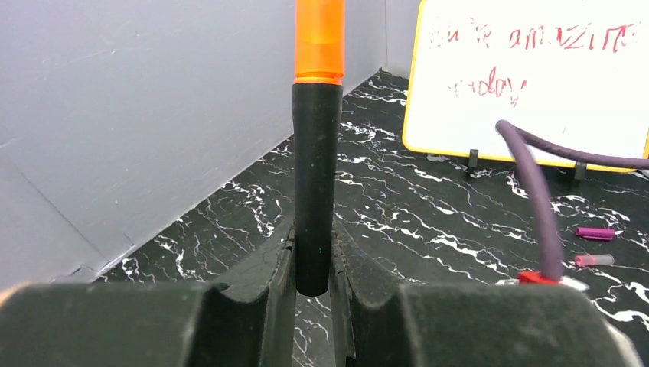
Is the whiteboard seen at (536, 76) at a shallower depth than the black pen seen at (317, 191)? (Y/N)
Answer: N
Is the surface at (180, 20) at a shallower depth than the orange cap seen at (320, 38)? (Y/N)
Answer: N
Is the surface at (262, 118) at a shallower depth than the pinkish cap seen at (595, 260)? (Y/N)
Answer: N
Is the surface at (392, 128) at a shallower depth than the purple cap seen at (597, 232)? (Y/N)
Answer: N
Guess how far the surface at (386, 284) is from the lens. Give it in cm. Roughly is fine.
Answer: 7 centimetres
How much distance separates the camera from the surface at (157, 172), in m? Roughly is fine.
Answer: 0.53 metres
